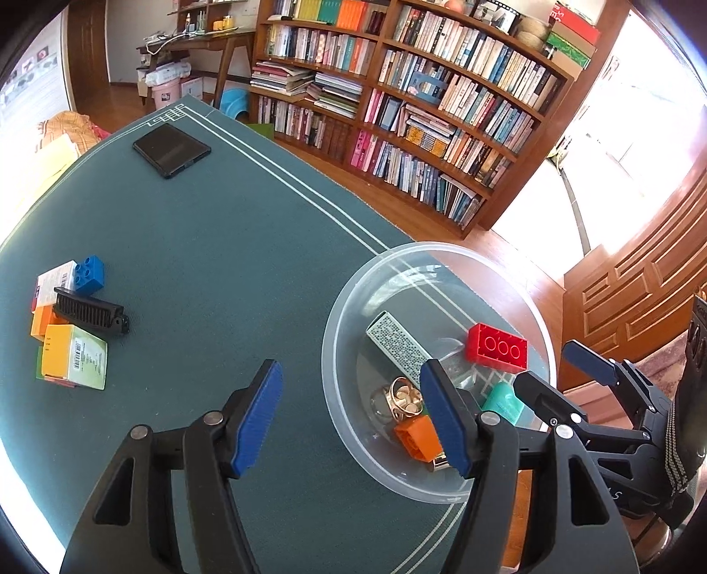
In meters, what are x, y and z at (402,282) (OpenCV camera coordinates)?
(0.049, -0.012, 0.247)

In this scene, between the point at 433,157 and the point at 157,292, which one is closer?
the point at 157,292

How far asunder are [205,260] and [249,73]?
6.137 ft

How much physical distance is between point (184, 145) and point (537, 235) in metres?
2.220

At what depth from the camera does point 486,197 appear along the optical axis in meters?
1.173

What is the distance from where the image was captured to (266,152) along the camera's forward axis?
0.320 m

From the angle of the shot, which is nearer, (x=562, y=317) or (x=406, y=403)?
(x=406, y=403)

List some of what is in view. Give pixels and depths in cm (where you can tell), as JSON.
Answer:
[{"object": "red brick", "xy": [497, 352], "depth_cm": 21.5}, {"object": "white patterned box", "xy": [396, 347], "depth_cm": 19.9}, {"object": "gold ring", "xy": [404, 398]}, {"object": "clear plastic bowl", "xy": [340, 318]}, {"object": "yellow-green box", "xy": [75, 356]}, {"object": "orange brick", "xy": [418, 437], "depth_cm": 16.4}]

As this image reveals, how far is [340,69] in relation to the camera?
3.476 ft

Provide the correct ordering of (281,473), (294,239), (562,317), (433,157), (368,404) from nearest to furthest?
1. (281,473)
2. (368,404)
3. (294,239)
4. (433,157)
5. (562,317)

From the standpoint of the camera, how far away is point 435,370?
104 millimetres

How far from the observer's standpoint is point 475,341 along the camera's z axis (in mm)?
216

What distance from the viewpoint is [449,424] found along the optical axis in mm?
79

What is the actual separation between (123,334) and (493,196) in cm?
144.3

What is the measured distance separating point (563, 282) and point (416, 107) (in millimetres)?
1553

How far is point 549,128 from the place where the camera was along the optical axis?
0.824m

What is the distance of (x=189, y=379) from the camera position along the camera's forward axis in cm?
17.9

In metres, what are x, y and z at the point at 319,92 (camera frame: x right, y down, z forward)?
(-0.162, -1.126, 1.200)
